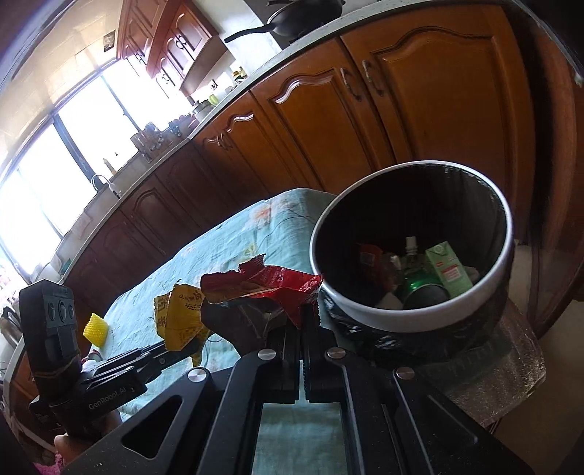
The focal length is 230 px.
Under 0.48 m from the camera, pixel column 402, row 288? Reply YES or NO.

YES

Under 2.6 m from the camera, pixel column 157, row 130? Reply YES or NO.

YES

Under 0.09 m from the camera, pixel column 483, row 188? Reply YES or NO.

NO

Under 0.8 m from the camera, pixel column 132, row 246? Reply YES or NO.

NO

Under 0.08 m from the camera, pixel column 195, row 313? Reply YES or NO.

NO

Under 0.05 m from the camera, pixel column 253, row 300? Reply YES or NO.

NO

